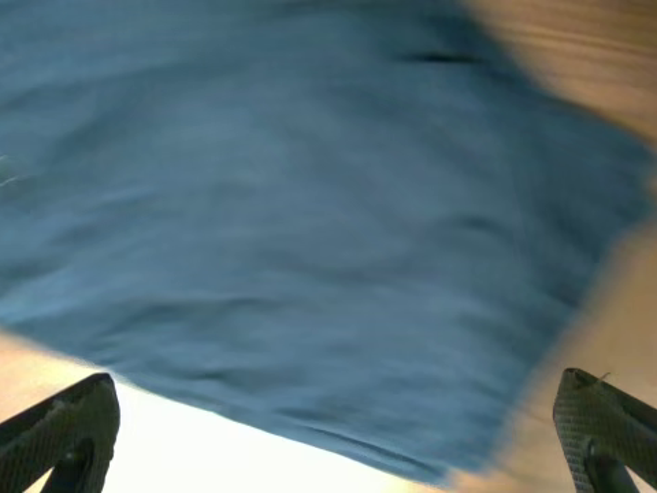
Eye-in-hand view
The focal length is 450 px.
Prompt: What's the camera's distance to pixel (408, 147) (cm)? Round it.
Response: It's about 28 cm away.

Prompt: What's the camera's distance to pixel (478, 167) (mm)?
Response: 283 mm.

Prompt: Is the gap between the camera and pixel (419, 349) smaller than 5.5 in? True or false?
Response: False.

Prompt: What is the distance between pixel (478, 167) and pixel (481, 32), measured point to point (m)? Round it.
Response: Straight line: 0.08 m.

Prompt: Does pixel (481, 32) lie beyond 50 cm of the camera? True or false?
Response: False.

